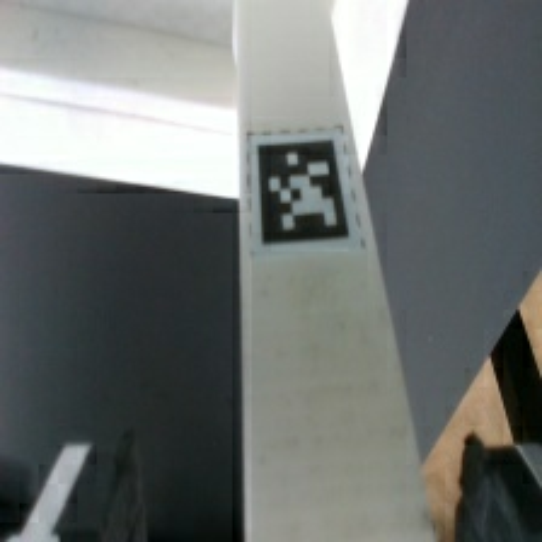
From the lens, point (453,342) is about 29.4 cm away.
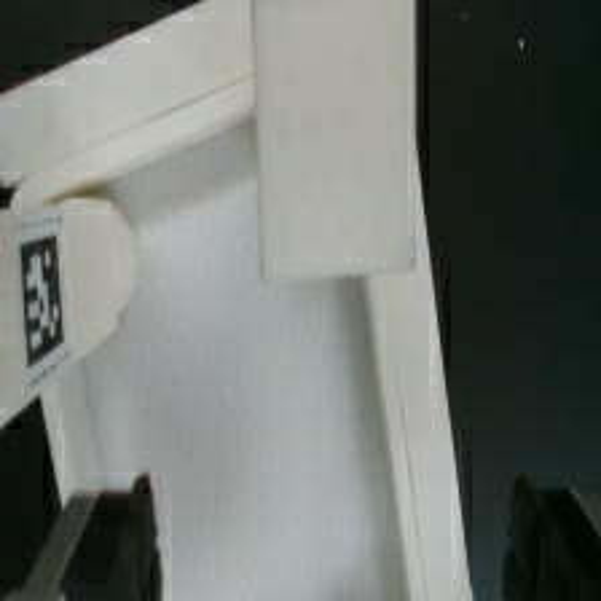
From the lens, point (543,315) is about 22.0 cm away.
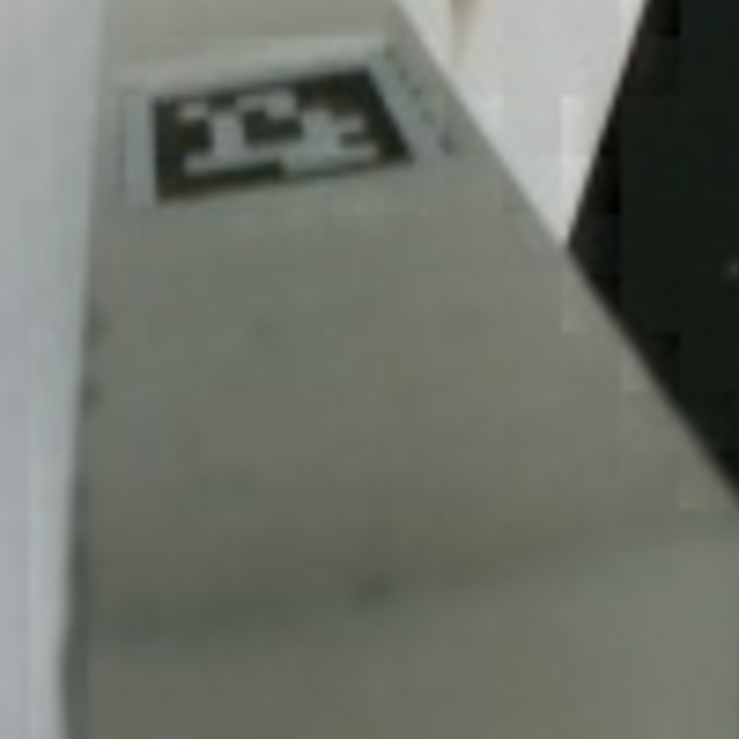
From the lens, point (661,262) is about 19.9 cm away.
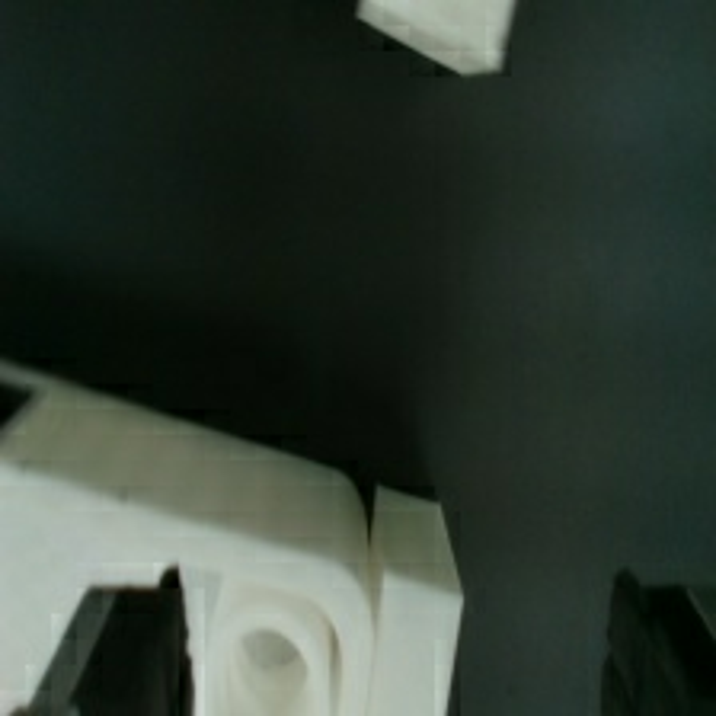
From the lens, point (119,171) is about 13.6 cm away.
